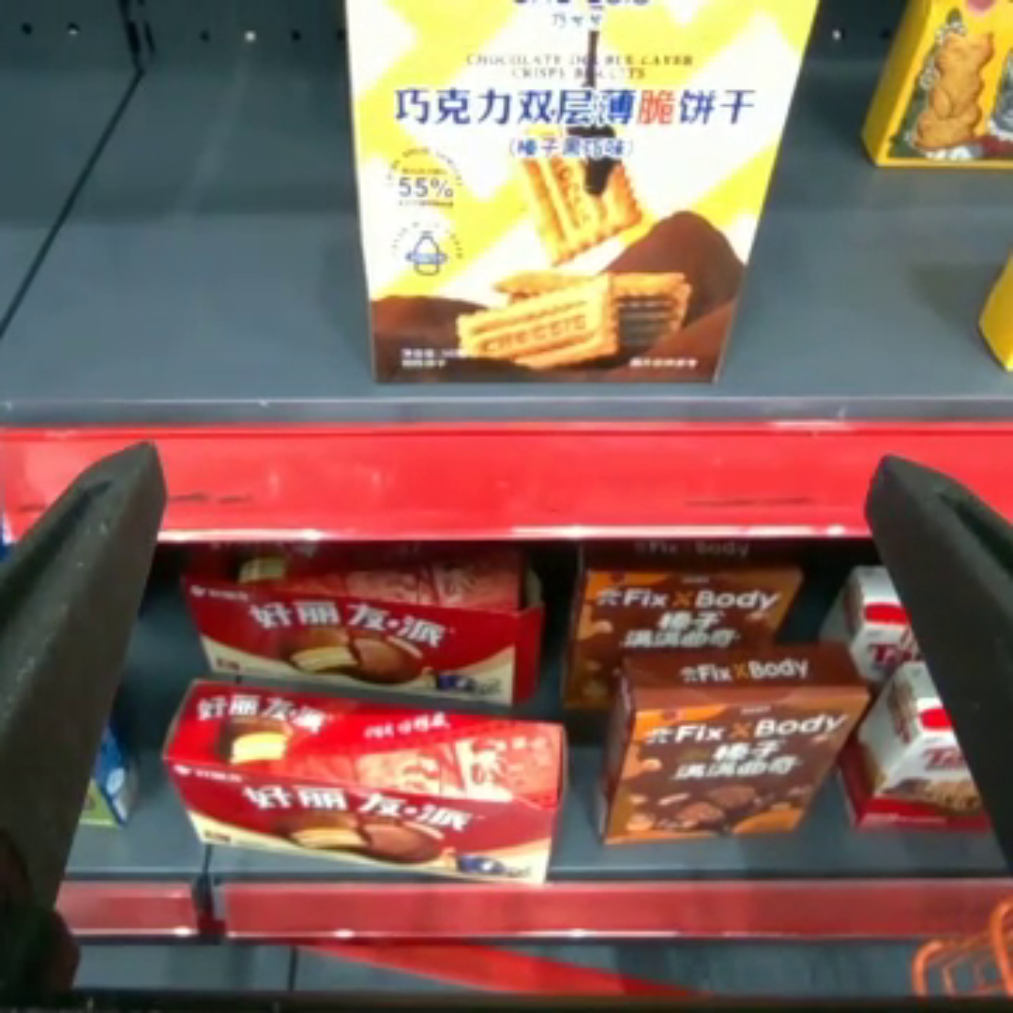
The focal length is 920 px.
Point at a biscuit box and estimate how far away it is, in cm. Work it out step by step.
Location: (409, 789)
Opposite edges: (163, 758), (557, 807)
Apparent span = sqrt((557 - 163)^2 + (807 - 758)^2) = 397 px
Physical span ≈ 22.4 cm
Distance = focal length * physical span / apparent span = 920 * 22.4 / 397 = 51.9 cm
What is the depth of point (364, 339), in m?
0.299
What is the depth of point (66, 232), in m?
0.355
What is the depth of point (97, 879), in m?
0.575
